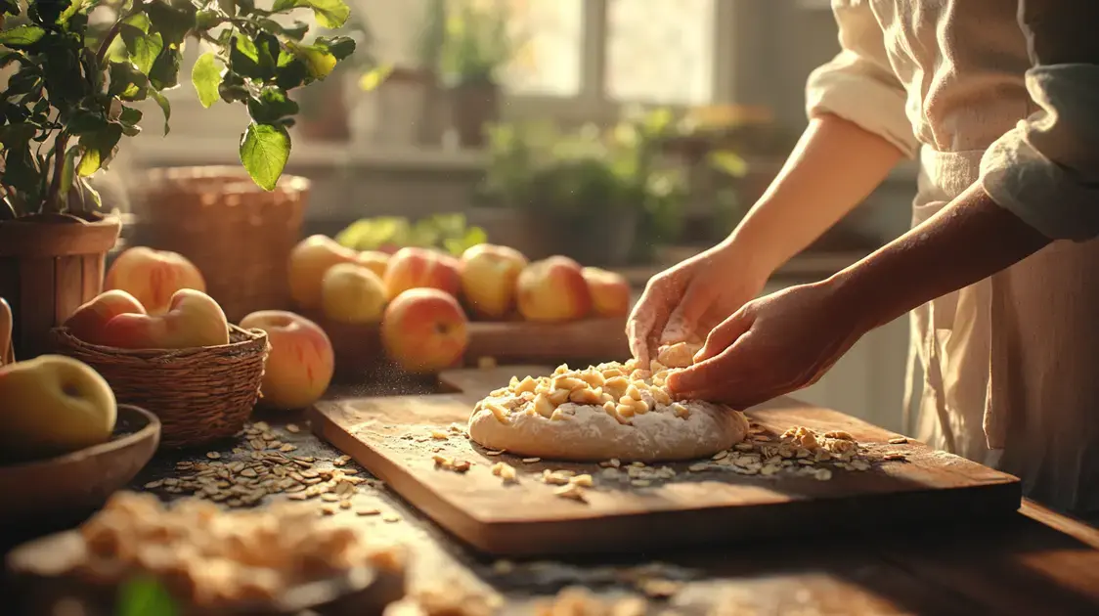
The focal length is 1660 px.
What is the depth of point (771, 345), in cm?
112.3
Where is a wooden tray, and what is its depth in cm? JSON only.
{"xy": [652, 504], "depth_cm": 104.3}
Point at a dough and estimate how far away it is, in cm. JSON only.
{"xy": [603, 418], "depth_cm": 115.8}
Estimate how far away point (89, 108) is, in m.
1.135
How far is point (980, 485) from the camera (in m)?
1.103
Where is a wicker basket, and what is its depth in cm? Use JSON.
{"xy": [183, 383], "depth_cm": 116.9}
